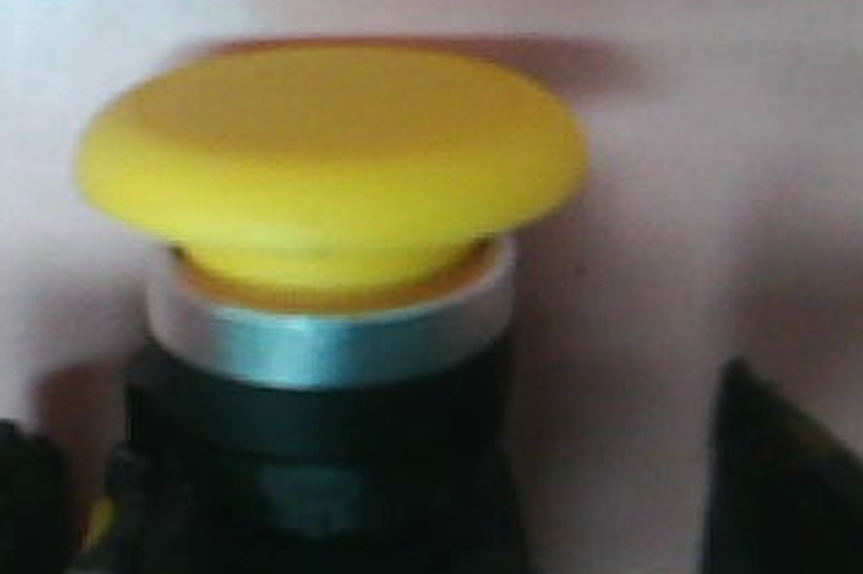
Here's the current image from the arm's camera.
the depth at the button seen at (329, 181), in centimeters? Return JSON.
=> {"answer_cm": 9.1}
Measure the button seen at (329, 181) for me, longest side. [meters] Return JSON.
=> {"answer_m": 0.038}
